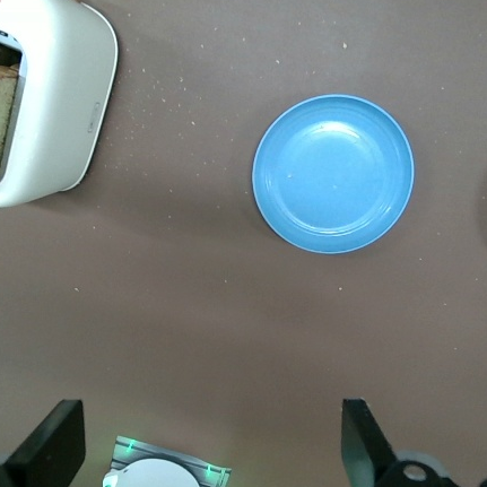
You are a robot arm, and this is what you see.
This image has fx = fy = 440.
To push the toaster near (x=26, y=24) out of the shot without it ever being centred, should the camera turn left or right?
right

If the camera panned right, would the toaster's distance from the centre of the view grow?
yes

